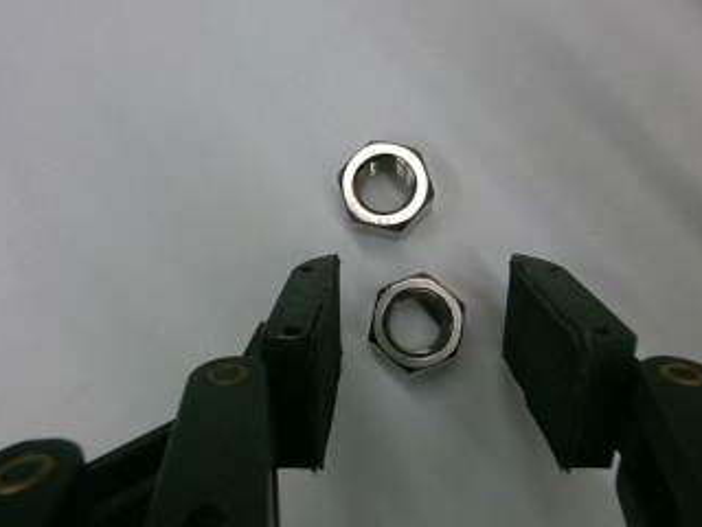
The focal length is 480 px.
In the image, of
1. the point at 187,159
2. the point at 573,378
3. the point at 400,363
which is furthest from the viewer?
the point at 187,159

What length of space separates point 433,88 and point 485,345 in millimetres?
69

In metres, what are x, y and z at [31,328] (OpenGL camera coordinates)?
(-0.083, -0.017, -0.129)

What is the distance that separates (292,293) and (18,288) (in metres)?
0.09

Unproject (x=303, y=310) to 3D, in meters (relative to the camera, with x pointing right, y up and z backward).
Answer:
(-0.007, -0.008, -0.077)

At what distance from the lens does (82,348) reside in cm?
12.7

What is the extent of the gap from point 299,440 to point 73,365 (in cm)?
8.2

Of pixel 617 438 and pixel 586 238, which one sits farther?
pixel 586 238

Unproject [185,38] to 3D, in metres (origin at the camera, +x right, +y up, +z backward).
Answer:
(-0.046, 0.063, -0.137)

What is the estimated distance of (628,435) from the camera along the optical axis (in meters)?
0.07

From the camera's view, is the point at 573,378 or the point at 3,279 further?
the point at 3,279

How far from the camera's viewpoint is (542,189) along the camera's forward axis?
0.390 feet

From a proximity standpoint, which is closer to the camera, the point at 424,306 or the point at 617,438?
the point at 617,438

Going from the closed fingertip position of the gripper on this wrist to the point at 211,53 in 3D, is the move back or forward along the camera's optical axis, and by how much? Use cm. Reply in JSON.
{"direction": "forward", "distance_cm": 2.3}

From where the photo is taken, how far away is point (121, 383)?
0.409 feet

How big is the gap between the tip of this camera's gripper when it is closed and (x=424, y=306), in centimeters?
0.8

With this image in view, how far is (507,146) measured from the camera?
0.398 feet

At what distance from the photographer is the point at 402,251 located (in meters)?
0.12

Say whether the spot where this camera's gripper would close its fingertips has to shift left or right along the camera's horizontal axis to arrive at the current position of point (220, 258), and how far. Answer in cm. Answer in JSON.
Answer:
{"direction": "left", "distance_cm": 5.0}

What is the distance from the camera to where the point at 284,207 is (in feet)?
0.41

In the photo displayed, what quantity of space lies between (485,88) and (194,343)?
10.1 centimetres

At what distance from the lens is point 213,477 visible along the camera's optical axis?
0.168 feet

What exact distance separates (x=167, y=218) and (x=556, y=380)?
0.337 ft

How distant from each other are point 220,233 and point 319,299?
0.06 metres

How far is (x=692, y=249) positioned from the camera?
112 millimetres

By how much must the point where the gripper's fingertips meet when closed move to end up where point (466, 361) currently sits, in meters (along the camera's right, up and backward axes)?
(0.012, -0.017, -0.004)

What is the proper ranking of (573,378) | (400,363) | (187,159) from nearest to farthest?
(573,378) → (400,363) → (187,159)
